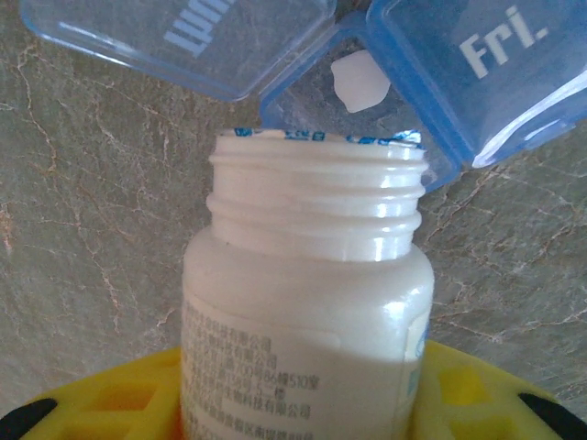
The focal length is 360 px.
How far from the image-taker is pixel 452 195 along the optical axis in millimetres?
102

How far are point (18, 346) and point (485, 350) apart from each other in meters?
0.289

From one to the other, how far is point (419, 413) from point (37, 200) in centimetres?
15.3

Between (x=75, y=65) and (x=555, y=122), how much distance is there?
0.384 ft

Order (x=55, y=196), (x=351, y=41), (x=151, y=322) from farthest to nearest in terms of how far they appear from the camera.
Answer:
(x=151, y=322) > (x=55, y=196) > (x=351, y=41)

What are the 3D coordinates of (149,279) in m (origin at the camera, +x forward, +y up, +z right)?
(0.162, -0.026, -0.063)

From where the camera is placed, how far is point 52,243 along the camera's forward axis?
0.524 ft

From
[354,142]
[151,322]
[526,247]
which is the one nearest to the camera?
[354,142]

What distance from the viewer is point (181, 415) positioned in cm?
6.5

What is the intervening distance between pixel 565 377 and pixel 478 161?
12.7 centimetres

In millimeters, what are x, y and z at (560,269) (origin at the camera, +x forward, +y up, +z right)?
(112, -15, 85)

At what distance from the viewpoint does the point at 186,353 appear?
2.45 inches

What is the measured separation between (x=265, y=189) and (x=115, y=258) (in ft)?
0.422

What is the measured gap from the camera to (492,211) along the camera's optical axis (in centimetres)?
10.3

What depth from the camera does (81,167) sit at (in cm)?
12.6

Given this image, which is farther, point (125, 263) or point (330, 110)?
point (125, 263)

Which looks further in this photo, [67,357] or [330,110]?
[67,357]

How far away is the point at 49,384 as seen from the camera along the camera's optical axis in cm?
29.1

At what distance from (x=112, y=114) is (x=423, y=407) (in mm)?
111

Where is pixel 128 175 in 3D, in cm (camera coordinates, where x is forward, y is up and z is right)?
(12.4, 1.6, -5.5)

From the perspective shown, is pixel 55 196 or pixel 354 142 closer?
pixel 354 142

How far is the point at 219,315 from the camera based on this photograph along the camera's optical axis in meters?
0.053

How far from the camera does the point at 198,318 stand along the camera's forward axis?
2.25 inches
